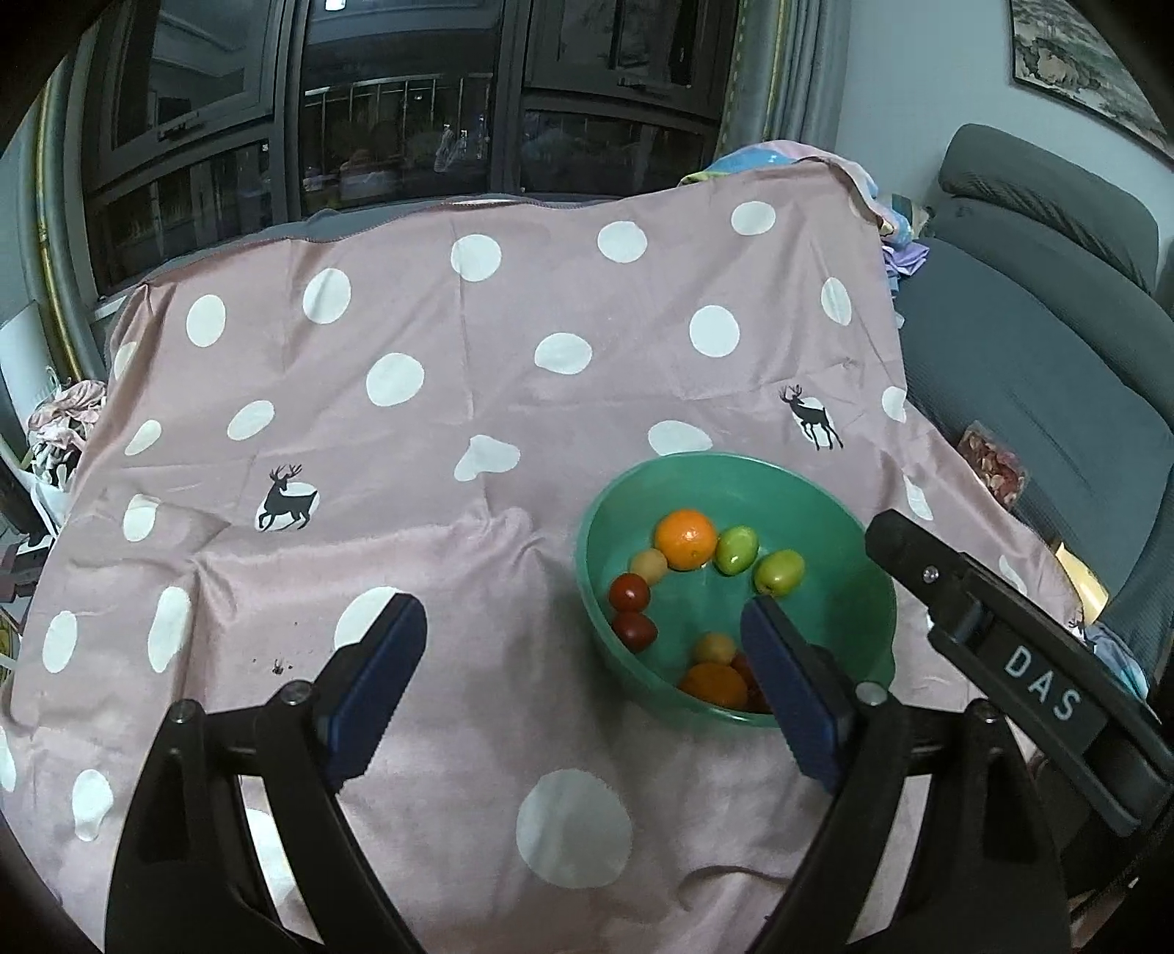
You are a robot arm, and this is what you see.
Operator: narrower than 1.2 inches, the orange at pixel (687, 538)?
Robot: nope
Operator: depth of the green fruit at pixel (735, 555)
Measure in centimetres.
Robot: 31.9 centimetres
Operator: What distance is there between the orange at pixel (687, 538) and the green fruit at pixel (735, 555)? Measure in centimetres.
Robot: 4.1 centimetres
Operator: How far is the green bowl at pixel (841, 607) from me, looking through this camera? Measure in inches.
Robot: 10.9 inches
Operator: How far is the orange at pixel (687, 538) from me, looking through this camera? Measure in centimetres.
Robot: 31.5 centimetres
